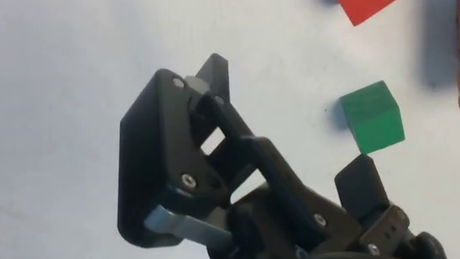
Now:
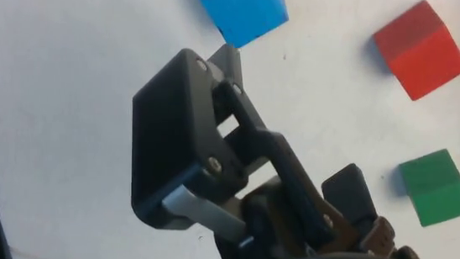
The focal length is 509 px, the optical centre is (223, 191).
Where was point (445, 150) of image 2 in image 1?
[382, 82]
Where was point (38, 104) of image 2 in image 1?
out of view
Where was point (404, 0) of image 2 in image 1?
out of view
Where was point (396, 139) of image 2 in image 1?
[338, 71]
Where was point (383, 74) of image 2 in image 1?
[327, 2]
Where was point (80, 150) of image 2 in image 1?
[27, 82]
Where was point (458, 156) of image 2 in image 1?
[394, 88]
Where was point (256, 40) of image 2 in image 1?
out of view
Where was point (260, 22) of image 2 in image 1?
out of view
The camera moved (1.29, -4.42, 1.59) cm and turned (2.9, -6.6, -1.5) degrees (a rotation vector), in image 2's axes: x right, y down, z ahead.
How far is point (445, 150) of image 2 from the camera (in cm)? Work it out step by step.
Same point in image 1: (382, 82)
Lens distortion: small
With the camera's turn undone = (382, 82) rotated by (-2.9, 6.6, 1.5) degrees = (450, 110)
Disparity in y = 110 - 150 = -40 px
Pixels from centre = 110 - 191 = -81 px
Depth = (focal length * move down - pixels from centre * move ahead) / disparity = (509 * (-4.42) - (-81) * 1.59) / (-40) = (-2249.78 - (-128.79)) / (-40) = -2120.99 / (-40) = 53.0 cm
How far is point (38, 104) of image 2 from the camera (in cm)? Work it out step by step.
Same point in image 1: out of view, so can't triangulate
Depth by eye ≈ 48.5 cm
